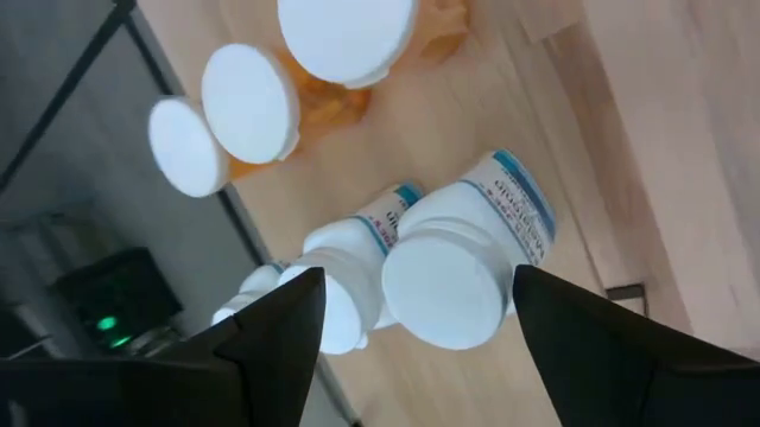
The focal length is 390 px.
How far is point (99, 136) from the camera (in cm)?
195.0
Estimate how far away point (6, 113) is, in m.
2.34
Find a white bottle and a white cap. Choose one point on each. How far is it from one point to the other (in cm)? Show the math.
White bottle: at (447, 301), depth ≈ 12.0 cm
White cap: at (249, 95), depth ≈ 14.6 cm
Gap across the image ≈ 10.2 cm
Depth gap = 14.6 - 12.0 = 2.6 cm
Total distance = √(gap across the image² + depth gap²) = √(10.2² + 2.6²) = 10.5 cm
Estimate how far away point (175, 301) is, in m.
2.17
